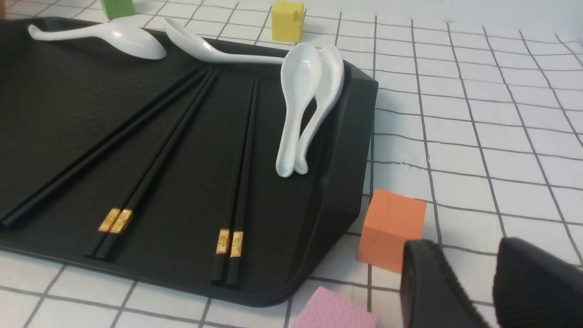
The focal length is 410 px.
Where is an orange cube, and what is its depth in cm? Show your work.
Position in the image: (391, 230)
Opposite edges: (381, 268), (402, 196)
Apparent size = sqrt((402 - 381)^2 + (268 - 196)^2) = 75 px
True size ≈ 5.0 cm
Depth = focal length * true size / apparent size = 410 * 5.0 / 75 = 27.3 cm
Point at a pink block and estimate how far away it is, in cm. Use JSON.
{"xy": [334, 312], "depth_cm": 22.2}
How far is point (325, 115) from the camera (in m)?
0.365
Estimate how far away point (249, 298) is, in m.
0.250
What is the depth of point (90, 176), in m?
0.343
